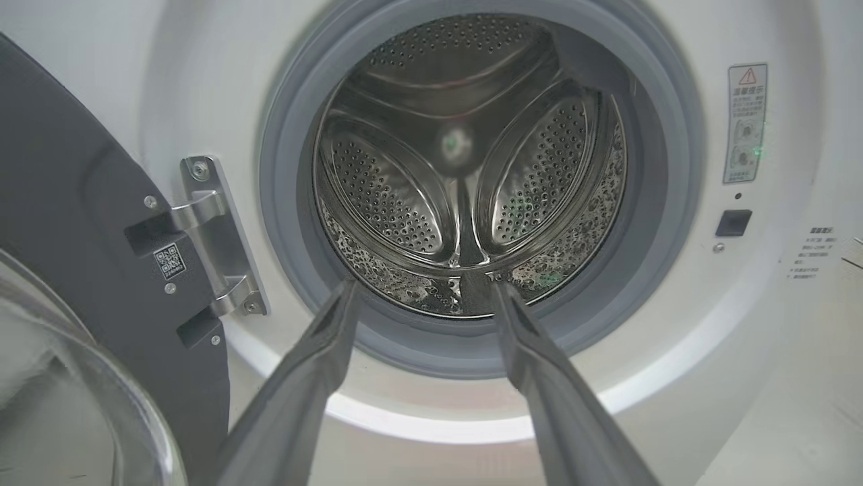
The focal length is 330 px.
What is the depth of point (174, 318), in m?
0.22
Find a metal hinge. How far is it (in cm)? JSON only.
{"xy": [215, 237], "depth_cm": 26.6}
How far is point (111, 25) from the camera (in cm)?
18.1
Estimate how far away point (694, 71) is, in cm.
19.7
